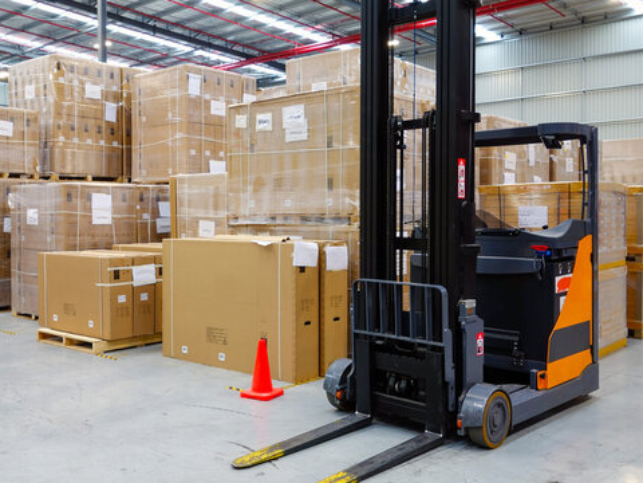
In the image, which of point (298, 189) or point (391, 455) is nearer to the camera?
point (391, 455)

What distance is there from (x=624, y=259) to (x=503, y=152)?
64.7 inches

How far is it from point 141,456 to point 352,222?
8.80 ft

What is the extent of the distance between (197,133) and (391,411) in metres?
5.59

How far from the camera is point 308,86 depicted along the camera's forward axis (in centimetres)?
690

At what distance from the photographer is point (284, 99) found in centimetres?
580

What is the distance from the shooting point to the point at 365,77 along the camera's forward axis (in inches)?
157

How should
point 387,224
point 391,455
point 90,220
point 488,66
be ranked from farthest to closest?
1. point 488,66
2. point 90,220
3. point 387,224
4. point 391,455

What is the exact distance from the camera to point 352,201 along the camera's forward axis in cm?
544

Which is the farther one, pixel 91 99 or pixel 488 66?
pixel 488 66

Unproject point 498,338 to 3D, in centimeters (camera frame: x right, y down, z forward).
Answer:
(116, 63, 437)

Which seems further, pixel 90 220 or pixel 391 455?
pixel 90 220

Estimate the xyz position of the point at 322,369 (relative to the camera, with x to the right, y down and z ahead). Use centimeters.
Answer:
(0, 101, 522)

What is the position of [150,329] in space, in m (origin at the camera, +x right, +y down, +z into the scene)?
(-1.70, 0.87, 6.50)

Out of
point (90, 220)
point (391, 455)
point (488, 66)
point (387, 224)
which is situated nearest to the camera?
point (391, 455)

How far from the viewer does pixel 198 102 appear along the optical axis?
8.46 metres

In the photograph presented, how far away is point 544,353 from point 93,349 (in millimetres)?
4076

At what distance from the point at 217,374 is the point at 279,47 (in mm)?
15666

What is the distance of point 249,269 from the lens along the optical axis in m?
5.19

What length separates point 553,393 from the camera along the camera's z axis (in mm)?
4188

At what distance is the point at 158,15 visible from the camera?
1610 cm

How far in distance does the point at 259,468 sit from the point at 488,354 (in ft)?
6.20

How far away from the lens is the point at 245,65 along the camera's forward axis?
1889 cm
